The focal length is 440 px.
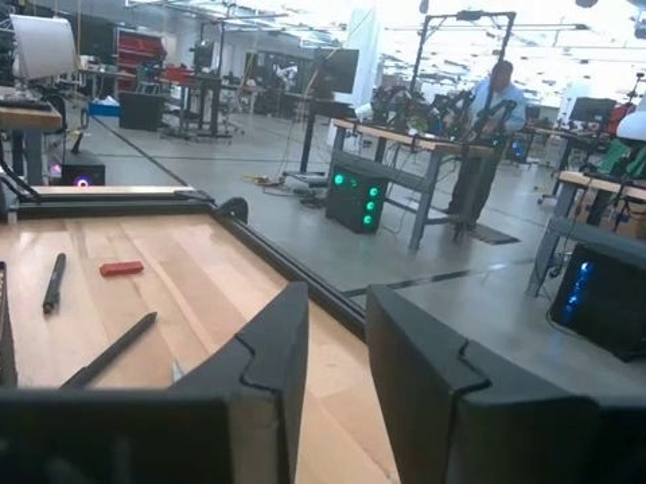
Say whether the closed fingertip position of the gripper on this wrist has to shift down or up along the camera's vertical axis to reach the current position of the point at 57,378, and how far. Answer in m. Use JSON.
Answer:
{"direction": "down", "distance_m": 0.092}

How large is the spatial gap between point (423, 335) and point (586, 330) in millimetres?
3062

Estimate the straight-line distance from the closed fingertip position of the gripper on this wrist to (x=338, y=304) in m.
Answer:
0.41

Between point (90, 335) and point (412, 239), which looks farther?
point (412, 239)

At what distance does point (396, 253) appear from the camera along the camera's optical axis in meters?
3.47

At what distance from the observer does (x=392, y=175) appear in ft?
11.68

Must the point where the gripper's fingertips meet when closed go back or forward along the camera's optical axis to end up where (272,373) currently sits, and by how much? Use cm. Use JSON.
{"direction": "back", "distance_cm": 4.7}

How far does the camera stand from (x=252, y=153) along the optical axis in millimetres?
5298

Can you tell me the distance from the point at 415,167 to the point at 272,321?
3902 mm

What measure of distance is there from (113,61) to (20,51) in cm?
332.7

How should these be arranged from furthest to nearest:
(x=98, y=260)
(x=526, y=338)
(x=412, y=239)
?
(x=412, y=239) > (x=526, y=338) > (x=98, y=260)

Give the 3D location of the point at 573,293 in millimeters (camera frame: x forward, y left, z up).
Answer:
(2749, -1523, -315)

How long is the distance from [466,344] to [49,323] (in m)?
0.45

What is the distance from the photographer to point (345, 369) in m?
0.43

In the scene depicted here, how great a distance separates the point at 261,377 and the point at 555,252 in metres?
3.44

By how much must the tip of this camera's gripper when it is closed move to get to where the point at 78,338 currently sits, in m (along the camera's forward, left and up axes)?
(0.286, 0.233, -0.072)

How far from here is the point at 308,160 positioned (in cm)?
507.9

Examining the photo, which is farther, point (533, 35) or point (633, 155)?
point (533, 35)

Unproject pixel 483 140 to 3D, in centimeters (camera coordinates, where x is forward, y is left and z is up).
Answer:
(359.3, -128.5, 81.7)

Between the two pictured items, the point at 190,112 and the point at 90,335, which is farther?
the point at 190,112

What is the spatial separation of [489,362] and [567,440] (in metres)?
0.03

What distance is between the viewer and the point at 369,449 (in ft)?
1.09

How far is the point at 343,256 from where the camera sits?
3.24 m

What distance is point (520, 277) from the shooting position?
11.370 feet

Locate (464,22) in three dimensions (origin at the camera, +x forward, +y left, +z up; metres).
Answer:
(3.625, -1.152, 1.794)

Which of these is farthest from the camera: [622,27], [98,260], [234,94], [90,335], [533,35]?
[234,94]

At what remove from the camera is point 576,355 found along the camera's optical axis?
2427mm
